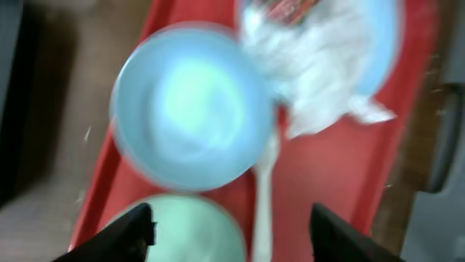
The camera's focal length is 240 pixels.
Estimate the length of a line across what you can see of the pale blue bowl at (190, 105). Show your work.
Physical size ≈ 12.5 cm
Opposite edges: (140, 45), (235, 178)
Size in the image = √((235 − 140)² + (178 − 45)²) = 163 px
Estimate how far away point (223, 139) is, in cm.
22.8
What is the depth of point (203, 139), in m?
0.224
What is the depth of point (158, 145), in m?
0.212
